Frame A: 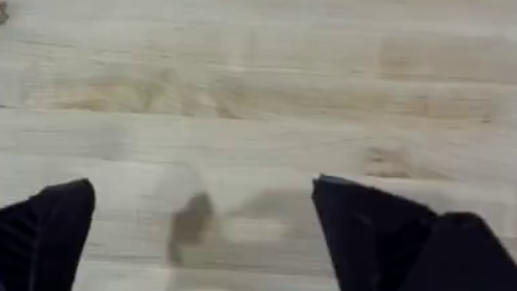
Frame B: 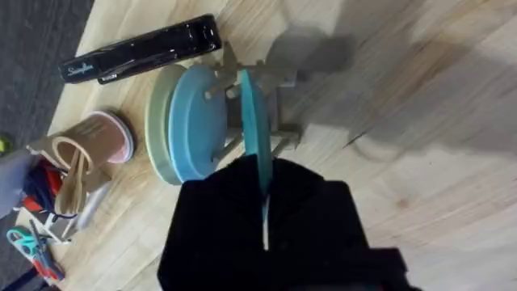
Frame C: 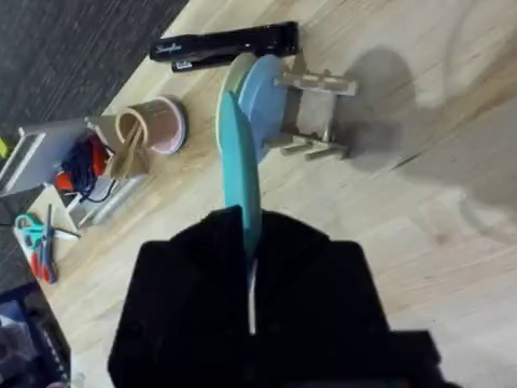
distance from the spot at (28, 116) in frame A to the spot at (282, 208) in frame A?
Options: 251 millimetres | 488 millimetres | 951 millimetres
251 millimetres
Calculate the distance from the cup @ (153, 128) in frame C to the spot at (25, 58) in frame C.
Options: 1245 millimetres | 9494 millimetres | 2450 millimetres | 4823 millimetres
2450 millimetres
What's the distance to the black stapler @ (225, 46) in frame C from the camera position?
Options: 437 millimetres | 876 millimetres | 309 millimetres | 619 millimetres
437 millimetres
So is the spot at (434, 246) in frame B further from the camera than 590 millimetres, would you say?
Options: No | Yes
No
